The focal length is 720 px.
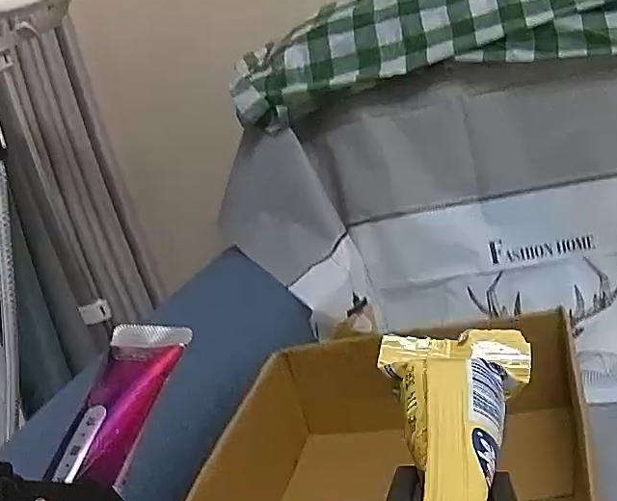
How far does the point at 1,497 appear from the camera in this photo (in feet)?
0.517

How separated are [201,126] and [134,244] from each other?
265 mm

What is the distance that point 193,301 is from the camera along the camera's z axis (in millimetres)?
831

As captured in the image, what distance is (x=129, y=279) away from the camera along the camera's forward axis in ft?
4.278

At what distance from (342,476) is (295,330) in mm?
216

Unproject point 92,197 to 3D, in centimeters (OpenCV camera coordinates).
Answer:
(-38.9, -9.7, 125.0)

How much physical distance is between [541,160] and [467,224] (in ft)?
0.390

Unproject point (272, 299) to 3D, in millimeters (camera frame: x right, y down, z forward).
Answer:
(-42, 56, 840)

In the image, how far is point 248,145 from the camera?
3.144ft

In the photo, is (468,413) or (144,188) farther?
(144,188)

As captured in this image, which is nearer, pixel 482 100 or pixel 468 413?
pixel 468 413

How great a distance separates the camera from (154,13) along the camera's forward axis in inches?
46.78

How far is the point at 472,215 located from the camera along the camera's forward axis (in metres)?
0.861

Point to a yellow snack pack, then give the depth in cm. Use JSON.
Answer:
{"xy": [453, 444], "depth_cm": 12.2}

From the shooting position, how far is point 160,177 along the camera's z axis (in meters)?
1.299

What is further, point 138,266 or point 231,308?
point 138,266

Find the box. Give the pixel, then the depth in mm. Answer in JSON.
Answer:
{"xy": [280, 367], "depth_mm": 684}

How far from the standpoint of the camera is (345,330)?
2.868 ft

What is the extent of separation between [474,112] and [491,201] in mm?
111
